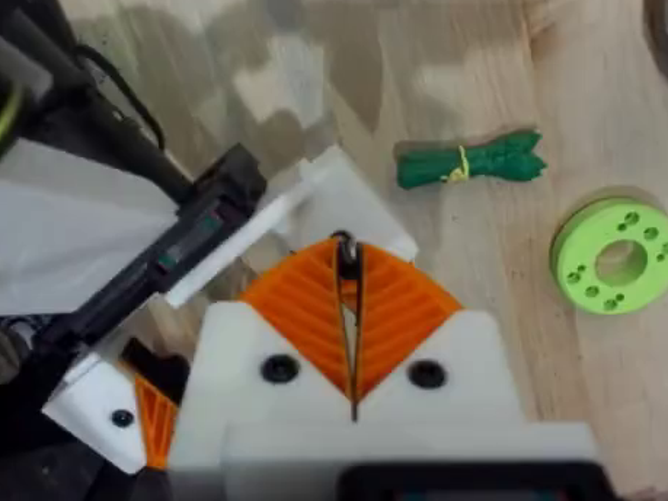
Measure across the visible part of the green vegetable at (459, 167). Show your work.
Real span: about 9.2 cm
Edge pixels: (398, 179), (534, 154)
Span in the image = sqrt((534 - 398)^2 + (179 - 154)^2) = 138 px
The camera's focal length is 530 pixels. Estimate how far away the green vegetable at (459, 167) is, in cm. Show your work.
Depth = focal length * real span / span in the image = 530 * 9.2 / 138 = 35.3 cm
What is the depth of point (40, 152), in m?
0.143
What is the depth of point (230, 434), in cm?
10.0
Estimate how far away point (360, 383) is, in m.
0.120
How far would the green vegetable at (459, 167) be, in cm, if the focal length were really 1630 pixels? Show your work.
Depth = focal length * real span / span in the image = 1630 * 9.2 / 138 = 108.7 cm
